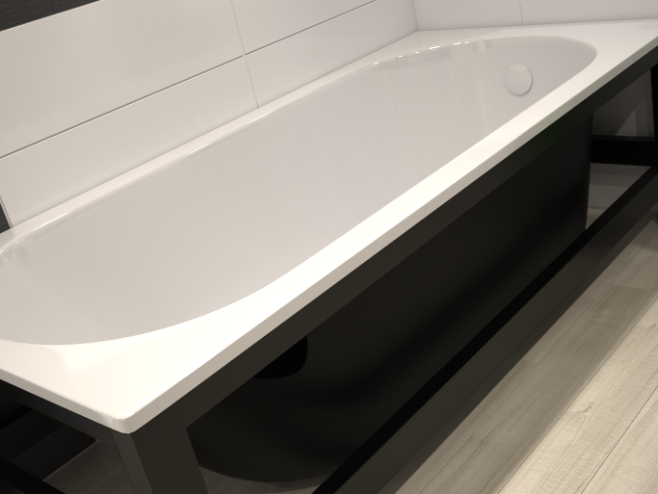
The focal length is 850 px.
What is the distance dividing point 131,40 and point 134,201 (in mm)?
443

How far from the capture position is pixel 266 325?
55.6 inches

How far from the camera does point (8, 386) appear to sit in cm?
152

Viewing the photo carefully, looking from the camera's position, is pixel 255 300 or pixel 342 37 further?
pixel 342 37

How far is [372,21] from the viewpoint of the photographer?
121 inches

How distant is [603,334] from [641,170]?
83 cm

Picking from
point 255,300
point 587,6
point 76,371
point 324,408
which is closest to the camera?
point 76,371

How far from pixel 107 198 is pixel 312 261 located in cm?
87

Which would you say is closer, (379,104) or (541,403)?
(541,403)

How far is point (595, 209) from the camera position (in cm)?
309

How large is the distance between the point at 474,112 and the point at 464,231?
3.66 ft

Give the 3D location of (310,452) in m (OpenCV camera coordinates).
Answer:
(-0.04, 0.45, 1.86)

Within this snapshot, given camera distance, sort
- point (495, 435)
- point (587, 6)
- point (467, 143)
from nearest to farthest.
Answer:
point (495, 435)
point (587, 6)
point (467, 143)

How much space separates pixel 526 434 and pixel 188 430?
83 centimetres

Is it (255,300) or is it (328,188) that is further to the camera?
(328,188)

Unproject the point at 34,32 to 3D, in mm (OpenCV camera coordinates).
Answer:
(-729, -531, 2121)

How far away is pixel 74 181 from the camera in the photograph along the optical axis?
226 cm

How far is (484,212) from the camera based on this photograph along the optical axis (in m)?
2.07

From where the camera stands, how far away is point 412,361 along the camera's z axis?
6.45 ft

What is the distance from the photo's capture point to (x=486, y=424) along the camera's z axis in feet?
6.94

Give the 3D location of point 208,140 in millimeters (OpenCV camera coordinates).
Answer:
(-349, -310, 2483)

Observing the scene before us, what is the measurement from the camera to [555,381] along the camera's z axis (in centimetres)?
221

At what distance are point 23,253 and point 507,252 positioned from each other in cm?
121
